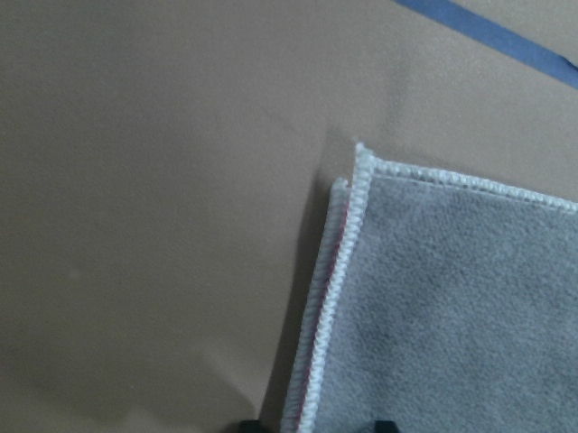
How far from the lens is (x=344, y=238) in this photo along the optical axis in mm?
159

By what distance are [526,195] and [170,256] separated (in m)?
0.142

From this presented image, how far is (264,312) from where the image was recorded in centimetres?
15.6

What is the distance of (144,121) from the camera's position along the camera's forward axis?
147mm

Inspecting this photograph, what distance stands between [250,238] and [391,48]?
0.091 meters

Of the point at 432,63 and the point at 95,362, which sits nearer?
the point at 95,362

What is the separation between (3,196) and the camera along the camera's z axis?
0.457ft

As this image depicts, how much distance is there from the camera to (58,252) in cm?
14.3

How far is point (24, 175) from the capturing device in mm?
140

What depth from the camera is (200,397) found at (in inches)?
6.00

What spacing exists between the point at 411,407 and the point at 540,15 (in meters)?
0.168

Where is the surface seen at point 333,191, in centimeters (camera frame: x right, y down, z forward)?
(1.7, -1.0, 15.9)

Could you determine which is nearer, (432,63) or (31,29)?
(31,29)

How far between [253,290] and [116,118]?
0.077 meters

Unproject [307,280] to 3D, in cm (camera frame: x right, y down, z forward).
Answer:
(0.7, 2.3, 15.9)

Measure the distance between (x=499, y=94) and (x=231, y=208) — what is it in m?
0.118

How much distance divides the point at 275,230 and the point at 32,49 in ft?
0.336

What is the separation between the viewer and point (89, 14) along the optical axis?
0.143m

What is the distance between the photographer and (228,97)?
152mm

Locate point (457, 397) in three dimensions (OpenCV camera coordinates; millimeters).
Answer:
(66, 71, 166)
